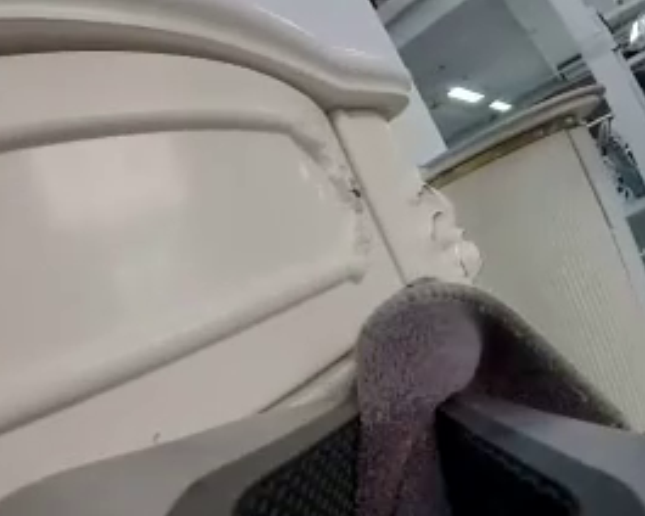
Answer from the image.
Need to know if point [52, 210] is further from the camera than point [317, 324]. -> no
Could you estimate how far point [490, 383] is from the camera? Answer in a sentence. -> Point [490, 383] sits about 0.098 meters away.
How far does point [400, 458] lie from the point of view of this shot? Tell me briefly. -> About 0.090 meters from the camera.
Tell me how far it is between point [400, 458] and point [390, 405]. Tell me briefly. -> Just about 0.015 meters.
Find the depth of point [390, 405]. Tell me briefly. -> About 0.091 meters from the camera.
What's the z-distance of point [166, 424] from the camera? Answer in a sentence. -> I'd estimate 0.084 meters.
